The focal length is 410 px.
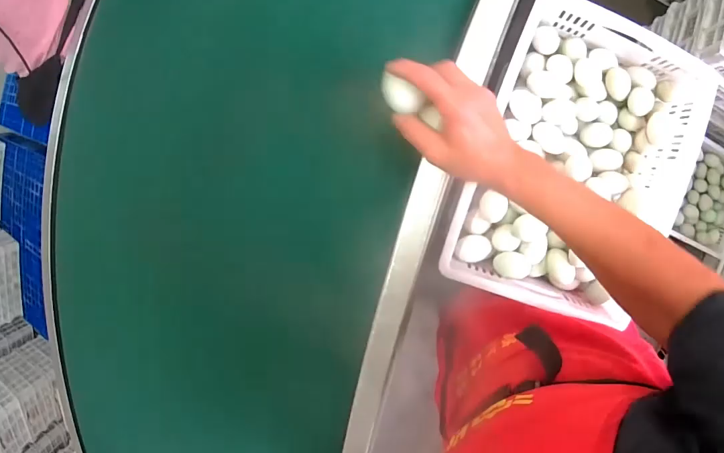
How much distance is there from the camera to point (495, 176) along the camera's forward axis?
37.2 cm

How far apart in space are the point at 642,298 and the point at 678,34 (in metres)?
0.911

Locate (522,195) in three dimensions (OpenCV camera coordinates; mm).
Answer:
(148, -31, 364)

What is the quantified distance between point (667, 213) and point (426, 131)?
409 millimetres

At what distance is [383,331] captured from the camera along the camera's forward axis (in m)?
0.521

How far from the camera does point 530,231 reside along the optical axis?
0.587 metres

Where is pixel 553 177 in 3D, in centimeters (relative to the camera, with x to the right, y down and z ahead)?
(17.2, -4.9, 34.6)

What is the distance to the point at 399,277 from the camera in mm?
503

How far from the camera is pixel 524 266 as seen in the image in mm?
599

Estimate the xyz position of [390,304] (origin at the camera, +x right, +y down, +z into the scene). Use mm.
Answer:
(35, 98, 513)

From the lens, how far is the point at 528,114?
1.990 feet

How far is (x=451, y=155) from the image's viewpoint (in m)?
0.384

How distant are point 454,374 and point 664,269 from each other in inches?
15.00

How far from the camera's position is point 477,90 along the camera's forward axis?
1.263ft

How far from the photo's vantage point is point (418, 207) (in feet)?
1.586
